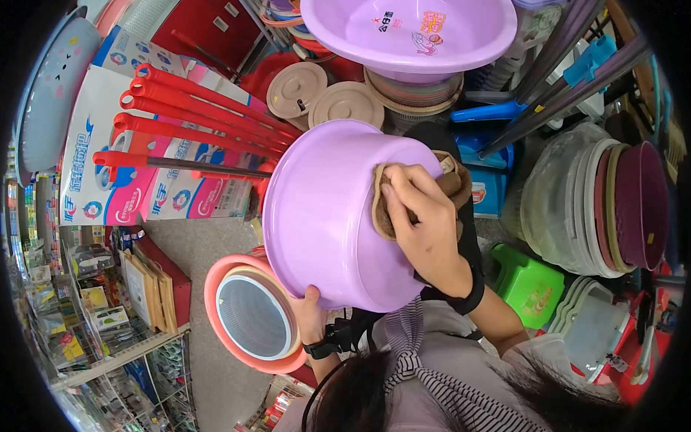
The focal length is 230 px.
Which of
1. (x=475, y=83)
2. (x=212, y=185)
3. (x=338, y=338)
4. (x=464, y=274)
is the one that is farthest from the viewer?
(x=212, y=185)

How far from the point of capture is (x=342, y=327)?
362 millimetres

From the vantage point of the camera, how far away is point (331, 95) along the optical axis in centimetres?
60.4

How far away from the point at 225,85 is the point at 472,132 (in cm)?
83.1

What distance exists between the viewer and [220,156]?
24.59 inches

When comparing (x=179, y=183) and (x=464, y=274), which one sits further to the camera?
(x=179, y=183)

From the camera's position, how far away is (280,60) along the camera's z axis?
80.8cm

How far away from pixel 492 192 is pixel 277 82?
84.8cm

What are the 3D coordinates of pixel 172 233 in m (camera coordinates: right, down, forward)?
(-1.092, 0.117, 1.126)

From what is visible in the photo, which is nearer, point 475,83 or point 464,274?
point 464,274

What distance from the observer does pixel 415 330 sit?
318 millimetres

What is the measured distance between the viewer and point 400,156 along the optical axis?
0.826ft

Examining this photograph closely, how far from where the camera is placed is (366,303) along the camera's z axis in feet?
0.83

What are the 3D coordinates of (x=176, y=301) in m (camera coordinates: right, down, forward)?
(-0.925, 0.468, 0.919)

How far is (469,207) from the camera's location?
1.414ft

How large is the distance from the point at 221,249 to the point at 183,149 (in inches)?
27.20

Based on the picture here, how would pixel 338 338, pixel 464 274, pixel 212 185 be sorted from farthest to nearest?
pixel 212 185
pixel 338 338
pixel 464 274

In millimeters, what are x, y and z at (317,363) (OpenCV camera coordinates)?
(-50, 263, 342)

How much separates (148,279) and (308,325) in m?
1.05

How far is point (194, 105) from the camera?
29.0cm

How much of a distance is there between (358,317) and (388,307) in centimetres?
20.6

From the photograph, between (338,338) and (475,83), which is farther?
(475,83)

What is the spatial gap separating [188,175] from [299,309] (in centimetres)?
51.1
